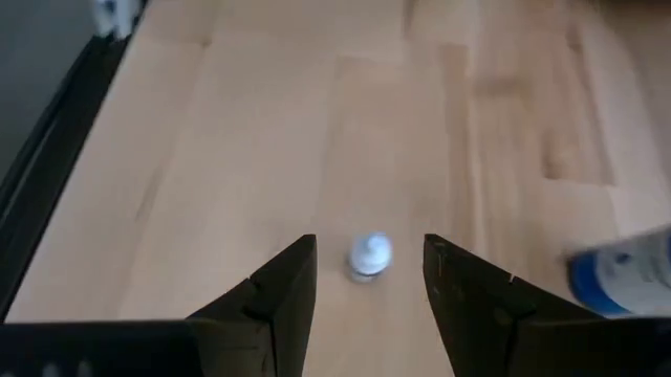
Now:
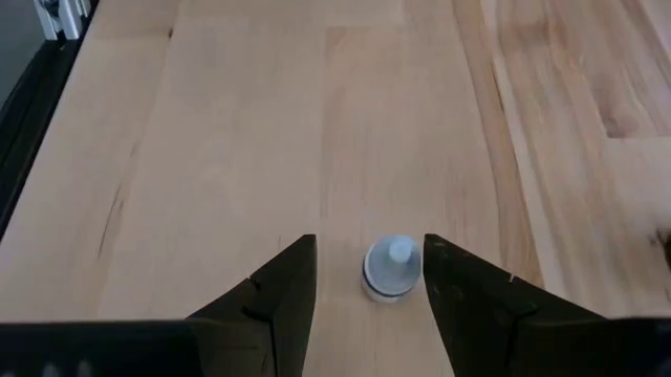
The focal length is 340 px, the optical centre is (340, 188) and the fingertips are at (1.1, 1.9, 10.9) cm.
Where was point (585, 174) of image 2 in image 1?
[521, 204]
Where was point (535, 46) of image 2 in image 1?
[502, 96]
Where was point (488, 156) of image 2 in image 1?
[450, 182]
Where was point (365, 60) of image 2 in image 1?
[367, 89]
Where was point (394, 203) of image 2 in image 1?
[376, 209]
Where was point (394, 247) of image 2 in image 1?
[372, 240]
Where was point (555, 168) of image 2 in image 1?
[499, 196]
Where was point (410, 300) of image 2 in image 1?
[381, 281]
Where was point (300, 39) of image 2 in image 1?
[317, 64]
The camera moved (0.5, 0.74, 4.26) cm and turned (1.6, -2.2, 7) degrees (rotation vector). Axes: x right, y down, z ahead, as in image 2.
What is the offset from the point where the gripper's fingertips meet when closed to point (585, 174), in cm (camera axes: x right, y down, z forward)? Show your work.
Match in image 1: (521, 204)
Lens distortion: small
With the camera's turn undone = (521, 204) rotated by (-1.6, 2.2, -7) degrees = (539, 190)
Disparity in x = 539 − 585 = -46 px
Pixels from centre = 539 − 340 = 199 px
Depth = (focal length × move right − pixels from centre × move ahead) ÷ disparity = (340 × 0.5 − 199 × 4.26) ÷ (-46) = (170 − 847.74) ÷ (-46) = -677.74 ÷ (-46) = 14.7 cm
Right of the camera = (x − centre x) × depth ÷ focal length = (585 − 340) × 14.7 ÷ 340 = 10.6 cm
Down from the camera = (y − centre y) × depth ÷ focal length = (174 − 188) × 14.7 ÷ 340 = -0.6 cm
From the fingertips = (right, down, depth) − fingertips = (10.6, -0.6, 14.7) − (1.1, 1.9, 10.9) = (9.5, -2.5, 3.8) cm
Between the fingers? no
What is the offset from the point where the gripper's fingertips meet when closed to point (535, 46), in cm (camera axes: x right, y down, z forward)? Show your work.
Match in image 1: (502, 96)
Lens distortion: small
With the camera's turn undone = (502, 96) rotated by (-1.6, 2.2, -7) degrees = (505, 84)
Disparity in y = 84 − 46 = 38 px
Pixels from centre = 84 − 188 = -104 px
Depth = (focal length × move down − pixels from centre × move ahead) ÷ disparity = (340 × 0.74 − (-104) × 4.26) ÷ 38 = (251.6 − (-443.04)) ÷ 38 = 694.64 ÷ 38 = 18.3 cm
Right of the camera ≈ 10.6 cm
Down from the camera ≈ -7.8 cm
From the fingertips = (right, down, depth) − fingertips = (10.6, -7.8, 18.3) − (1.1, 1.9, 10.9) = (9.5, -9.7, 7.4) cm
Between the fingers? no
